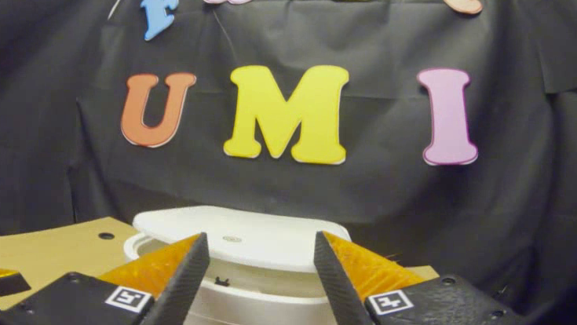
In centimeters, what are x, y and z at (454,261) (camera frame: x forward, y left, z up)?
(59.7, -51.8, -36.9)

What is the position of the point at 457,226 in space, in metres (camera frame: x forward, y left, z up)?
(0.592, -0.495, -0.231)

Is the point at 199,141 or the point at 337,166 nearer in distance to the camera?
the point at 337,166

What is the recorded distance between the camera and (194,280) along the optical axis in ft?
0.38

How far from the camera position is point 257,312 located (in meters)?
0.15

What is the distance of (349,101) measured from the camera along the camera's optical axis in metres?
0.66

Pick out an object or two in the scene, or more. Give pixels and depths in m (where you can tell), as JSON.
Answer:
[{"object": "bin", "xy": [250, 317], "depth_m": 0.153}, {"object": "tabletop", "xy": [52, 250]}]

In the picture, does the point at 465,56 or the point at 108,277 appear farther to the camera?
the point at 465,56

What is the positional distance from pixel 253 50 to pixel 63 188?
1042 mm

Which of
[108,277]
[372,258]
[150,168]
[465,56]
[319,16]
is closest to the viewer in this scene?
[108,277]

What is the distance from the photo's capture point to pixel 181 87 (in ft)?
2.48

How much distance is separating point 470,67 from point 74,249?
1.30 metres

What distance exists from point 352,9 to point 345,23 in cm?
7.5

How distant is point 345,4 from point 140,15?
898mm

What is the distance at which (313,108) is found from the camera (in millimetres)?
679

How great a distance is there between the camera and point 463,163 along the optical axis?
22.08 inches

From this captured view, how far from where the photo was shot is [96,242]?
572 millimetres

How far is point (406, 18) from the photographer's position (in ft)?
1.99
